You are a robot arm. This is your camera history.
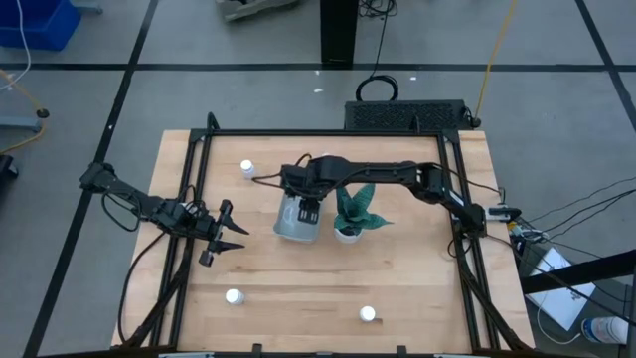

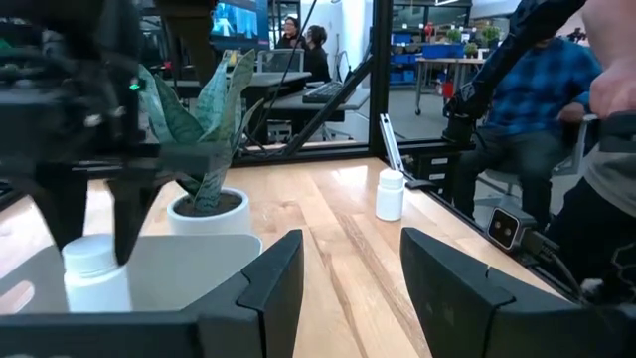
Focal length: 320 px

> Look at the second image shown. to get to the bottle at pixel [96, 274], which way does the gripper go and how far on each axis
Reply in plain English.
Estimate: 18.2 centimeters left, 9.4 centimeters down and 10.8 centimeters forward.
